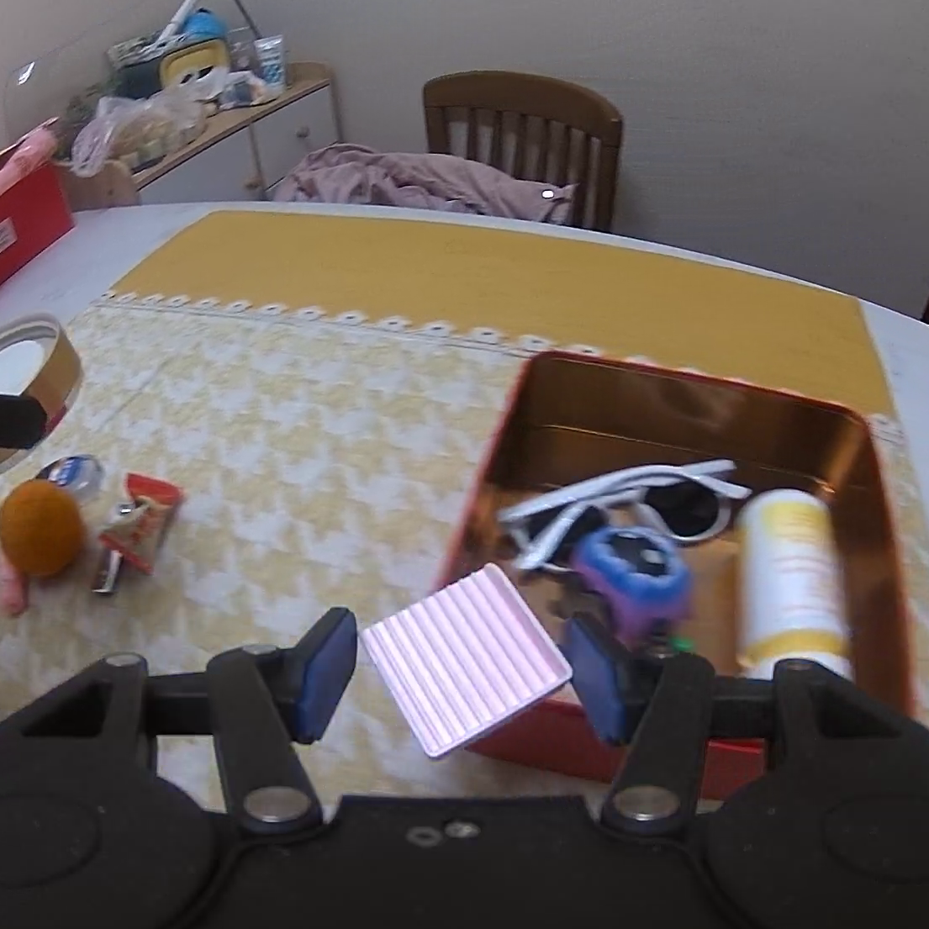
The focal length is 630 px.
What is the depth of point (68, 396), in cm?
19.9
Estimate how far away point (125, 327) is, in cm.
47.5
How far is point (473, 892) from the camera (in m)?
0.05
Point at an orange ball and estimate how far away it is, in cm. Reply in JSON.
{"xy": [40, 528], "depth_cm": 27.4}
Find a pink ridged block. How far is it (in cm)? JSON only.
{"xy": [466, 657], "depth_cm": 14.4}
